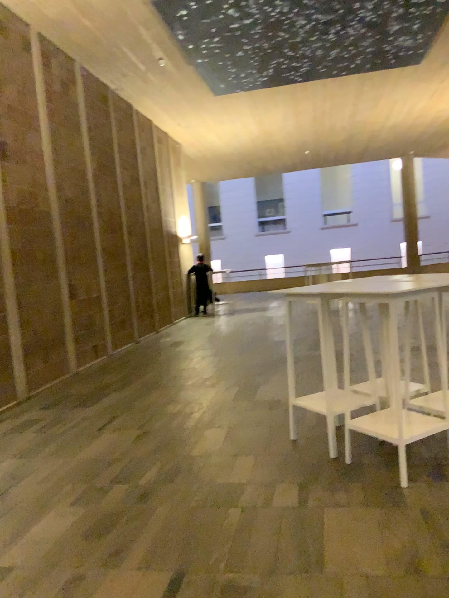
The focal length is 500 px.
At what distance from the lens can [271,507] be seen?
9.38 ft

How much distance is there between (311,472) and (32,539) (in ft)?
5.67

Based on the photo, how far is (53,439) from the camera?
4375 millimetres

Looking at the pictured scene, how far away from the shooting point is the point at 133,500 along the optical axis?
3086 millimetres

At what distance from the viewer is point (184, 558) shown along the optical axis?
244 cm

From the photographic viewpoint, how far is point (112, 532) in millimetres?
2730

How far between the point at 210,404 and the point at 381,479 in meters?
2.19

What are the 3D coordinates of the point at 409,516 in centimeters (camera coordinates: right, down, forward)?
(98, 118, 262)

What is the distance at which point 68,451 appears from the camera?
4.06m

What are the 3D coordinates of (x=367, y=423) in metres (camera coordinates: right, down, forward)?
(0.96, 0.87, 3.31)

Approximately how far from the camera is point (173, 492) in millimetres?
3143

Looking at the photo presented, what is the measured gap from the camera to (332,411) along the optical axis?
3.50 m

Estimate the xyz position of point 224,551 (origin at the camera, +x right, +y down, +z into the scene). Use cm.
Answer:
(1, 128, 246)

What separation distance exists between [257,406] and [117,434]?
1.33 metres

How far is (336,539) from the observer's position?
8.07ft
